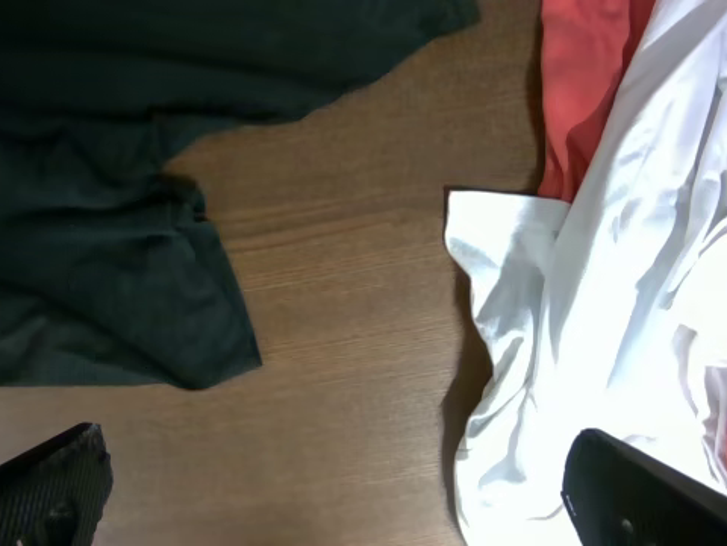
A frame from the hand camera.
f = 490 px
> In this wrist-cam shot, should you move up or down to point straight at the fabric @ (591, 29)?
up
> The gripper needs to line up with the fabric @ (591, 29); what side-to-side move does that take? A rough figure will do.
right: 168 mm
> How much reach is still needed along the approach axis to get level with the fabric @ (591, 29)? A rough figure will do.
291 mm
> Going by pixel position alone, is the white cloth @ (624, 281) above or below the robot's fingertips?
above
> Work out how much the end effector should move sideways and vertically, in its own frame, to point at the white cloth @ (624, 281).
right: 194 mm, down: 72 mm
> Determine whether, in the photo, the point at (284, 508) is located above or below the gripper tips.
below
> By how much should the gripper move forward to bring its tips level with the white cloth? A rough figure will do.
228 mm
